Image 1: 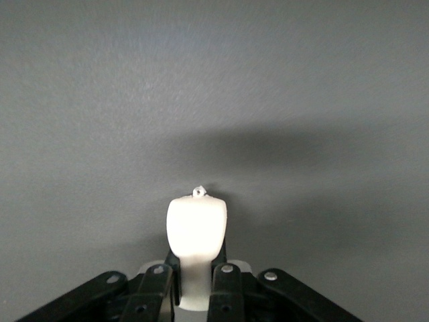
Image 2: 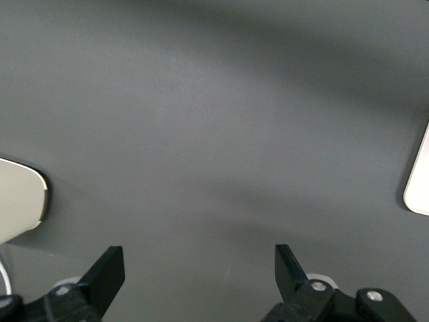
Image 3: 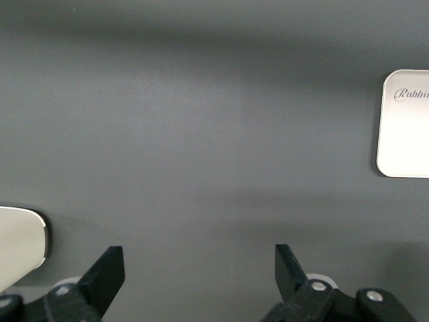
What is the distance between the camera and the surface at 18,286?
58.6 cm, roughly.
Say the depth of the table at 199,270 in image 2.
Approximately 56.1 cm.
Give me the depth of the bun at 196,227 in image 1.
Around 13.8 cm.
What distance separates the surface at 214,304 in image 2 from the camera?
Its depth is about 57.1 cm.
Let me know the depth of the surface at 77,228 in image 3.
About 57.2 cm from the camera.
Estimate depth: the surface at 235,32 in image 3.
The surface at 235,32 in image 3 sits about 52.7 cm away.
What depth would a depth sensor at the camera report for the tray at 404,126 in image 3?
The depth is 54.5 cm.
